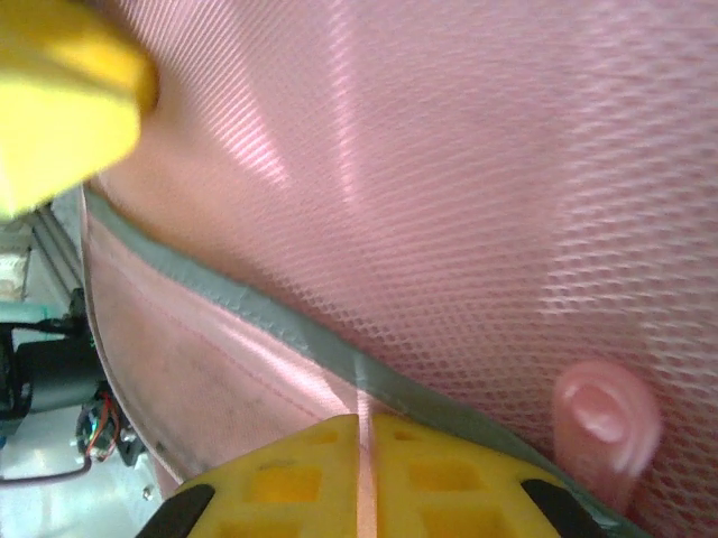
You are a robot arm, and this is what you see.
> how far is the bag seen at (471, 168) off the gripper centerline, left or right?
Right 1.7 centimeters
